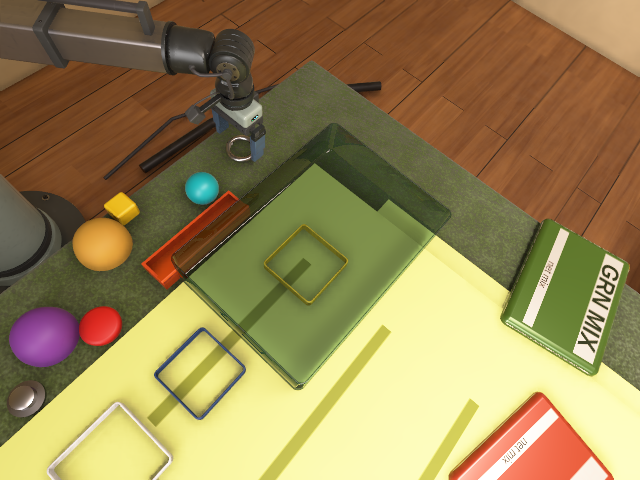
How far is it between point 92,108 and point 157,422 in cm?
167.3

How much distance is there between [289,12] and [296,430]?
223.2 centimetres

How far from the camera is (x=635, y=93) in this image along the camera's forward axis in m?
2.329

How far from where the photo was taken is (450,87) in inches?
86.23

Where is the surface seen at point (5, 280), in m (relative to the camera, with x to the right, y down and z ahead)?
(-1.067, 0.137, 1.432)

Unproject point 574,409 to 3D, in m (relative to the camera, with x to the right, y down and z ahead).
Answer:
(0.461, 0.307, 0.765)

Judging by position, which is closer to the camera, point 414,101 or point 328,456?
point 328,456

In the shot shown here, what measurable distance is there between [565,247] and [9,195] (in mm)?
1510

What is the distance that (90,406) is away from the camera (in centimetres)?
68.1

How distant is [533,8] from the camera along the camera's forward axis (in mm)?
2511

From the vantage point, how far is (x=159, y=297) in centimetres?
78.0

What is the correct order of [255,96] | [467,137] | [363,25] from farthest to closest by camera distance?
[363,25] > [467,137] > [255,96]

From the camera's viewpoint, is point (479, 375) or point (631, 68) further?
point (631, 68)

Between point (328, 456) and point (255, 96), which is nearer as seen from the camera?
point (328, 456)

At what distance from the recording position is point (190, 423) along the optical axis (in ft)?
2.252

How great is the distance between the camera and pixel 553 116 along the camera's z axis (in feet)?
7.164

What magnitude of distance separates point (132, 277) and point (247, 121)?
0.362m

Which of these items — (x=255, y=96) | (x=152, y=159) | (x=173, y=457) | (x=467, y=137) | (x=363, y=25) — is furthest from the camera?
(x=363, y=25)

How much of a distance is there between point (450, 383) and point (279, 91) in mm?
750

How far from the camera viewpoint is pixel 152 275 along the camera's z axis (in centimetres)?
78.4

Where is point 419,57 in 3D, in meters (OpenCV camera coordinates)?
(0.532, -0.977, 2.260)

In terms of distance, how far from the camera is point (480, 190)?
0.965 metres

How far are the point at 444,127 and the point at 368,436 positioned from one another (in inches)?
67.13
